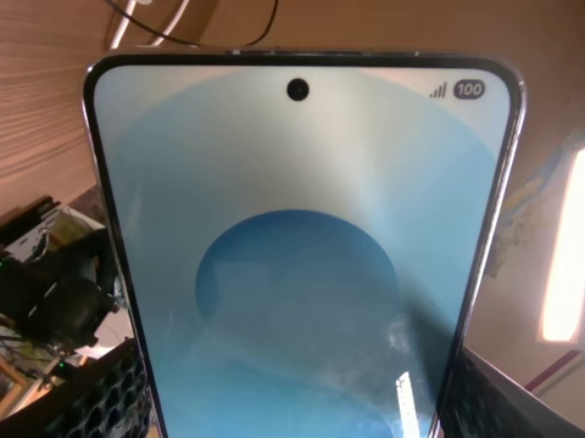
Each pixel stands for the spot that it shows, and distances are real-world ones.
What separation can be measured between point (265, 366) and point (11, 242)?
0.537 metres

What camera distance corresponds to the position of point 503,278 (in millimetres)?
2902

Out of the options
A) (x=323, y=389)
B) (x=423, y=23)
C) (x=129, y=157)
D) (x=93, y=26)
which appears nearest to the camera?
(x=129, y=157)

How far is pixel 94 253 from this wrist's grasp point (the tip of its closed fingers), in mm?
1724

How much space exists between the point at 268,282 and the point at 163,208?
2.4cm

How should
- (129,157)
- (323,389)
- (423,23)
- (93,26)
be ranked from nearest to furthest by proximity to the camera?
(129,157) → (323,389) → (93,26) → (423,23)

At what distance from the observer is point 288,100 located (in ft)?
0.206

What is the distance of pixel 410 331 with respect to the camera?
0.265ft

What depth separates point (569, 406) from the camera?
9.028ft

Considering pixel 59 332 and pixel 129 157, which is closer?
pixel 129 157

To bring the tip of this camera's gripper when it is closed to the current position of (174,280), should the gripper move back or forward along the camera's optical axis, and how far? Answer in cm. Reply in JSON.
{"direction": "back", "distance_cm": 1.8}

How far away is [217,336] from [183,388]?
0.018 meters

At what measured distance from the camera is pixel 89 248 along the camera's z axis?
1610mm

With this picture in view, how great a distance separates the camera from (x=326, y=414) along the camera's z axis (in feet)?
0.302

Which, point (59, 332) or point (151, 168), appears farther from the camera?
point (59, 332)

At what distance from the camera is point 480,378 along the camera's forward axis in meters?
0.073

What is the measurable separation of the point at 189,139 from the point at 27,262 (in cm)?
60.3

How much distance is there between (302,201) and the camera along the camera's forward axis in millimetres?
70

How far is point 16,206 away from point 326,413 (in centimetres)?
55.4

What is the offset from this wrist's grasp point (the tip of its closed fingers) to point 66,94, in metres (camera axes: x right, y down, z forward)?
(-0.263, -0.179, 0.364)

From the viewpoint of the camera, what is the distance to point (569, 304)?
237.3cm

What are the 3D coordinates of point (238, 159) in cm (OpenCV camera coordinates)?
(-0.9, -1.0, 6.7)

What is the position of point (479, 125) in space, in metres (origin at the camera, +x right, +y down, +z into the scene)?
(0.030, -0.015, 0.063)

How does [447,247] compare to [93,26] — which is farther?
[93,26]

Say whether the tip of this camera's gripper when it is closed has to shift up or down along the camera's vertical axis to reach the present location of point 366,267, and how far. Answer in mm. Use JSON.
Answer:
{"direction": "up", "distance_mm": 25}

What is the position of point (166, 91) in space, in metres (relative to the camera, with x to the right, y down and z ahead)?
(-0.020, -0.020, 0.063)

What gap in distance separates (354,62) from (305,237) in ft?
0.101
